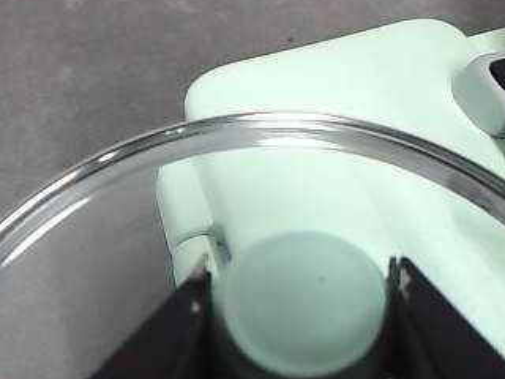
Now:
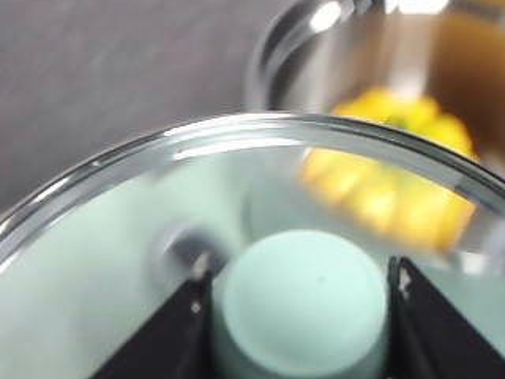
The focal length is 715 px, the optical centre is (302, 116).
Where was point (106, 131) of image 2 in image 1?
[402, 13]
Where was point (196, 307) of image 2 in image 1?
on the gripper
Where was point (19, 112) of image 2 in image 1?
out of view
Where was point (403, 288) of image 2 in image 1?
on the gripper
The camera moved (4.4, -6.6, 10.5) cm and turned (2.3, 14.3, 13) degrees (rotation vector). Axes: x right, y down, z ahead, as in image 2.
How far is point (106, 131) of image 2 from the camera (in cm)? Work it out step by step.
Same point in image 1: (402, 13)
Lens distortion: small
Corrected for the turn = (402, 13) rotated by (-2.3, -14.3, -13) degrees = (202, 43)
Shift in x = 202 - 106 = 96 px
Pixels from centre = 202 - 302 = -100 px
Depth = (focal length × move right - pixels from centre × move ahead) / shift = (715 × 4.4 - (-100) × 10.5) / 96 = (3146 - (-1050)) / 96 = 4196 / 96 = 43.7 cm
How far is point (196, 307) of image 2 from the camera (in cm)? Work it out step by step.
Same point in image 1: it moves with the camera, so can't triangulate
Depth ≈ 10.4 cm
